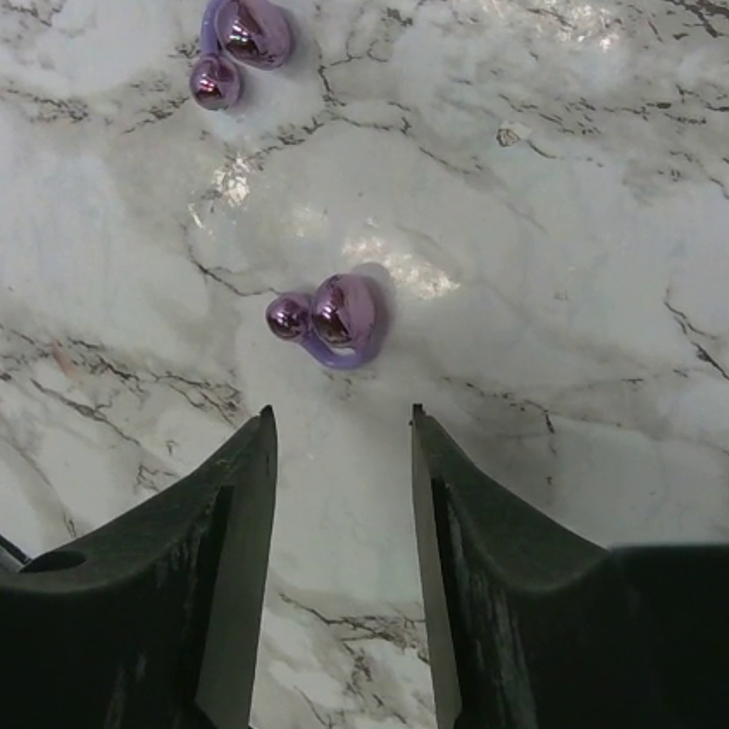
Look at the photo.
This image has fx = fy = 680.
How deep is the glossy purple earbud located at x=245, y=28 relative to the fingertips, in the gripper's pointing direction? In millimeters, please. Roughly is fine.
73 millimeters
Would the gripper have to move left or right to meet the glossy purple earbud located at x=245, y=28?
left
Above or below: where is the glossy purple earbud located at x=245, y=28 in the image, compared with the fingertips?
above
